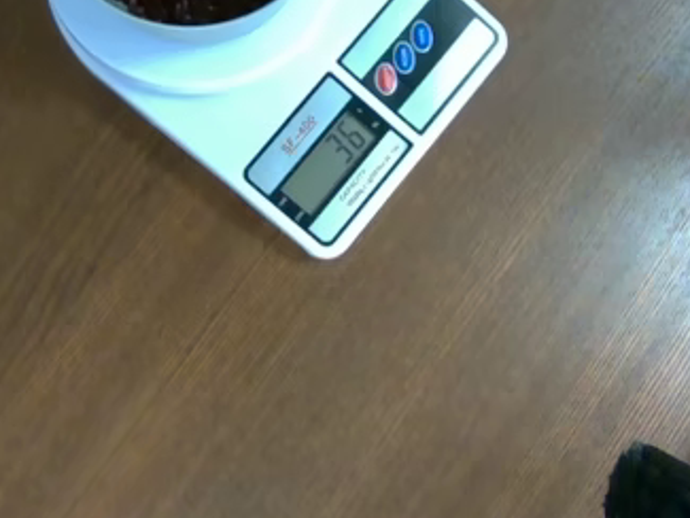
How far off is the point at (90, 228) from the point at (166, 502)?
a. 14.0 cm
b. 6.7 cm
a. 14.0 cm
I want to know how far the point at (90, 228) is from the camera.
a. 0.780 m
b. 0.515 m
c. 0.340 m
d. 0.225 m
c. 0.340 m
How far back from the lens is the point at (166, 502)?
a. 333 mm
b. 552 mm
a. 333 mm
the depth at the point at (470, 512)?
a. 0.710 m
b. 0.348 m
b. 0.348 m
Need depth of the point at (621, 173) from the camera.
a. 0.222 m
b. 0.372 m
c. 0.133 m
b. 0.372 m
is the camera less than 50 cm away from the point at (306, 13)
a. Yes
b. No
a. Yes
